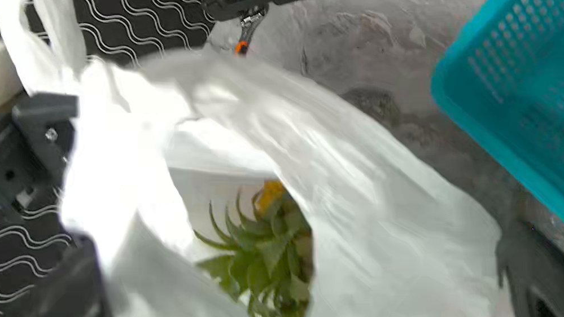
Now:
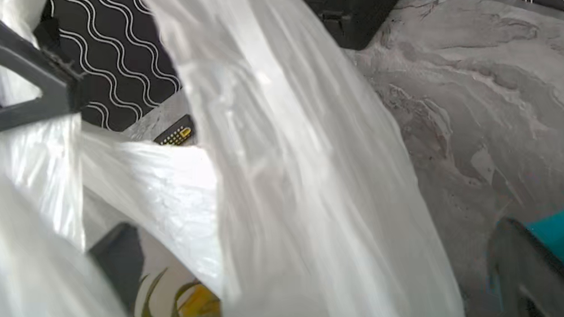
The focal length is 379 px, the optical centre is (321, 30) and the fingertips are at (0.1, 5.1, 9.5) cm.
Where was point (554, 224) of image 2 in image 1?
[453, 50]
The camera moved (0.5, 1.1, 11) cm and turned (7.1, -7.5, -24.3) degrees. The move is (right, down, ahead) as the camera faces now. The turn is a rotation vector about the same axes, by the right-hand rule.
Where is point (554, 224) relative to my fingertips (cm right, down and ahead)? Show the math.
Match in image 1: (453, 50)
Lens distortion: small
With the camera's turn undone = (453, 50) rotated by (-7.1, 7.5, 24.3) degrees = (482, 167)
Parallax in x = 482 − 554 = -72 px
Pixels from centre = 482 − 321 = 161 px
Depth = (focal length × move right − pixels from centre × move ahead) ÷ parallax = (379 × 0.5 − 161 × 11) ÷ (-72) = (189.5 − 1771) ÷ (-72) = -1581.5 ÷ (-72) = 22.0 cm
Right of the camera ≈ 13.6 cm
Down from the camera ≈ 10.5 cm
Offset = (right, down, depth) − fingertips = (13.6, 10.5, 22.0) − (0.1, 5.1, 9.5) = (13.5, 5.4, 12.5) cm
Between the fingers? no
